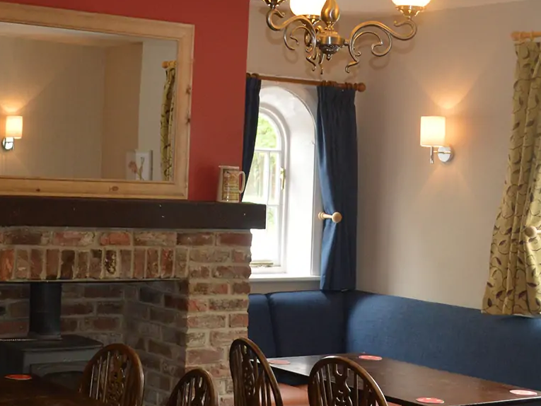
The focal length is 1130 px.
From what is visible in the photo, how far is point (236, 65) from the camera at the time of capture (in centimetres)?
574

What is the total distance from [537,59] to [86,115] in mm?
2367

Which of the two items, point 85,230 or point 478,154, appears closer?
point 85,230

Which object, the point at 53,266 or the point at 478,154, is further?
the point at 478,154

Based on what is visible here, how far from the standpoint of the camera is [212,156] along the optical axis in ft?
18.6

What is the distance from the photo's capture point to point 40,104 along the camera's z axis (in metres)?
5.14

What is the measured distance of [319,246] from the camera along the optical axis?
715cm

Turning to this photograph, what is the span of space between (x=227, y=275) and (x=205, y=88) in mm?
935

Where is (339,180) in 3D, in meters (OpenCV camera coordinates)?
(0.42, -0.14, 6.98)

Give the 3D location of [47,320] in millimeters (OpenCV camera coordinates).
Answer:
(-1083, 568, 5483)

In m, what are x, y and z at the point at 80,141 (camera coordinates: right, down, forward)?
(-0.89, -0.29, 5.25)

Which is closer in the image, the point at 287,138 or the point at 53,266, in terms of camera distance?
the point at 53,266

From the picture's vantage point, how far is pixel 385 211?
276 inches

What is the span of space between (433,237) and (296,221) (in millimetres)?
943

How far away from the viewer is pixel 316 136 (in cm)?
697

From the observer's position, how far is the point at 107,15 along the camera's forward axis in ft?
17.4

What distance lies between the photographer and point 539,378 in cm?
570

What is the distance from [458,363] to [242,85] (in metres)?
1.89

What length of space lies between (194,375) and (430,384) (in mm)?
1219

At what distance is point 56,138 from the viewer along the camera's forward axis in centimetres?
518

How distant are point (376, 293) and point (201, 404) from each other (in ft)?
11.1
